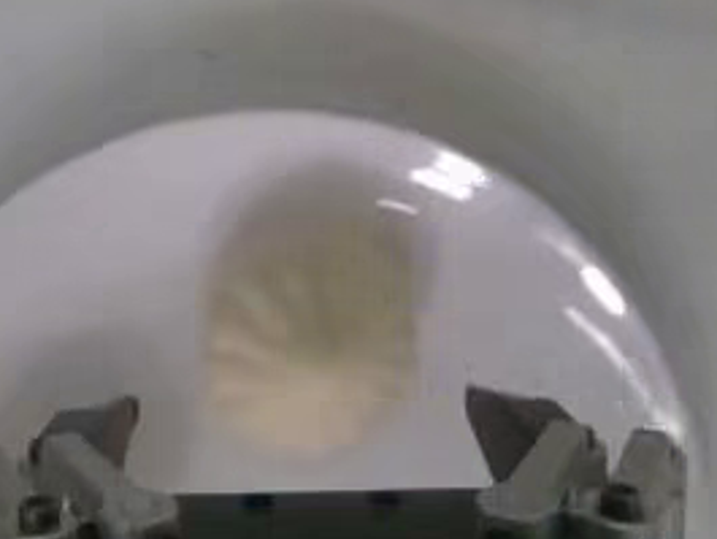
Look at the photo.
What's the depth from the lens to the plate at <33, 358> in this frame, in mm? 307 mm
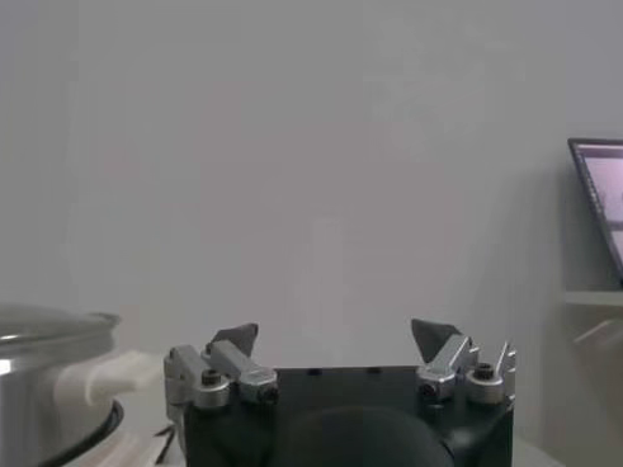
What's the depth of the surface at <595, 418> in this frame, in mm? 666 mm
